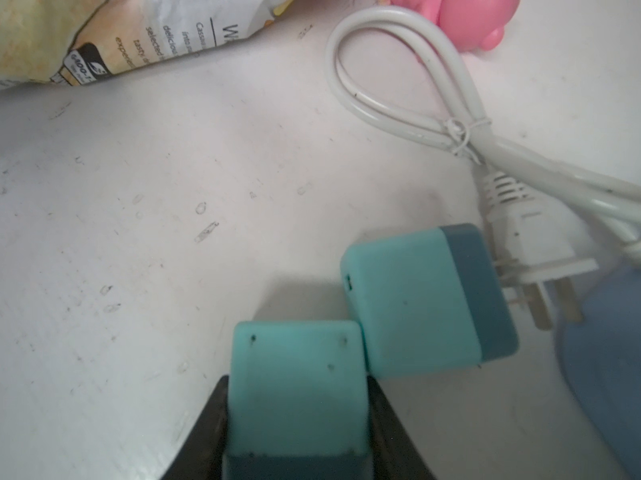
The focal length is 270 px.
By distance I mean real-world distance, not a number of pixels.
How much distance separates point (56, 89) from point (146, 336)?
0.128 m

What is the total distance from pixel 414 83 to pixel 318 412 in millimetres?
145

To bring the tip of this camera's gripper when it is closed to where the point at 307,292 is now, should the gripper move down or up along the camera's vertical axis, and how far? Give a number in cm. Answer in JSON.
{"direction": "up", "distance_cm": 2.9}

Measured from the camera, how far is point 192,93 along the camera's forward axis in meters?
0.130

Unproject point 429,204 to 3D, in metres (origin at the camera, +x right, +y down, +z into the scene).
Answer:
(0.048, -0.015, 0.125)

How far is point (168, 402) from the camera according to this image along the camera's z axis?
3.71 inches

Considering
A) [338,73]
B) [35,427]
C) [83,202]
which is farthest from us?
[338,73]

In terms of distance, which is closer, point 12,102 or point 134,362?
point 134,362

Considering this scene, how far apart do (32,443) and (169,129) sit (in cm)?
12.5

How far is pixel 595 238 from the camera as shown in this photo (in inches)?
4.99

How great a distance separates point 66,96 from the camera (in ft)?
0.406

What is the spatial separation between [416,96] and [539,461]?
0.148 m

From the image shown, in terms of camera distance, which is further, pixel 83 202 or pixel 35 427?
pixel 83 202

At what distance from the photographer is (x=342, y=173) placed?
0.125 m

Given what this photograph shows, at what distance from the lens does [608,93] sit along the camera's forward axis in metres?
0.151

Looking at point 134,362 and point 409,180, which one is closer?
point 134,362

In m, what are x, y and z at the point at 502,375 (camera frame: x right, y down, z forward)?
(0.068, 0.047, 0.108)

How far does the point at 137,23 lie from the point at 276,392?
143 millimetres

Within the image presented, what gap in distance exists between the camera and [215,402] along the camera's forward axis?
0.244 feet

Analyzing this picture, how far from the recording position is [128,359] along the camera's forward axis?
9.6 centimetres

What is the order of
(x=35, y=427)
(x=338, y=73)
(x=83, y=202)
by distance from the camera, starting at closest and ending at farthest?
(x=35, y=427), (x=83, y=202), (x=338, y=73)

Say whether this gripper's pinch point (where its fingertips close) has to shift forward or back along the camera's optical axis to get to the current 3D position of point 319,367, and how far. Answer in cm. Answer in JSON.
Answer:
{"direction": "back", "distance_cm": 1.7}

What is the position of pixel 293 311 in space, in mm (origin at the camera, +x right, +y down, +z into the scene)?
(-11, 26, 107)

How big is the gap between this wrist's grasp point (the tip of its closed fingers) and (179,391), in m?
0.043

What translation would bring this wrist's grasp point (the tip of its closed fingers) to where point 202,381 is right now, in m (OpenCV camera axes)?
(-0.035, 0.000, 0.002)

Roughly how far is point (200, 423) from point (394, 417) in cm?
5.1

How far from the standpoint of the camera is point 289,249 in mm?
113
